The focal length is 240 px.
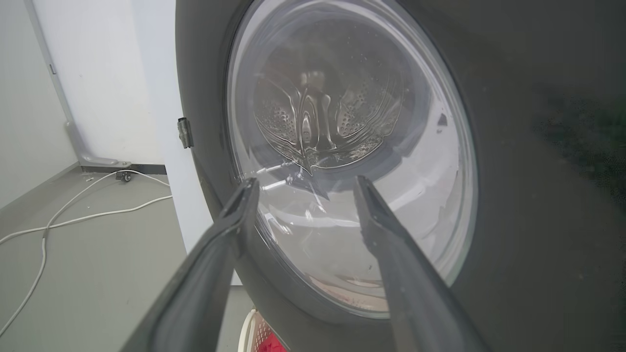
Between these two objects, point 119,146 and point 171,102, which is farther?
point 119,146

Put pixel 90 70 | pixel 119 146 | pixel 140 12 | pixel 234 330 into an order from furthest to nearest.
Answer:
1. pixel 119 146
2. pixel 90 70
3. pixel 234 330
4. pixel 140 12

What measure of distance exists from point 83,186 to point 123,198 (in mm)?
227

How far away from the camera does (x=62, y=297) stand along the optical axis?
1.919ft

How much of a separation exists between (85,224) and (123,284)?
1.175 ft

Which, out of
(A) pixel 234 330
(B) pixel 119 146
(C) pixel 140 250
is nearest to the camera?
(A) pixel 234 330

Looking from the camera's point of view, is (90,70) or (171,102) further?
(90,70)

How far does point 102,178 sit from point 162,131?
95.0 centimetres

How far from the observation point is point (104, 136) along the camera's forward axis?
39.80 inches

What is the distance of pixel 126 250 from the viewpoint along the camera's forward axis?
2.416ft

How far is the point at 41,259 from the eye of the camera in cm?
67.4

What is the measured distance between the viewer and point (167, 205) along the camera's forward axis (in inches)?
36.80

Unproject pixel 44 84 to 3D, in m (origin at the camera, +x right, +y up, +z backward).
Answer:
(-0.990, 0.315, -0.846)

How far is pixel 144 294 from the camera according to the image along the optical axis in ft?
2.018

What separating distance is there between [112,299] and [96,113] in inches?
30.29

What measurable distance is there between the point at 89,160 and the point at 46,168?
15.6 cm

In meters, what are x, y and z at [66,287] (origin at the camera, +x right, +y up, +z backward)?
(-0.653, -0.318, -0.612)

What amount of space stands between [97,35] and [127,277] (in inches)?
32.88

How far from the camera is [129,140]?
1.026 meters

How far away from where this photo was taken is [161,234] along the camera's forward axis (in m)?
0.802

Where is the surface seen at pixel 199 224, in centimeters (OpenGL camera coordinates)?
(-23.5, -11.8, -50.8)

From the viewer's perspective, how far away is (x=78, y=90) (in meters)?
0.913

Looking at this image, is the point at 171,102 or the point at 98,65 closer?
the point at 171,102
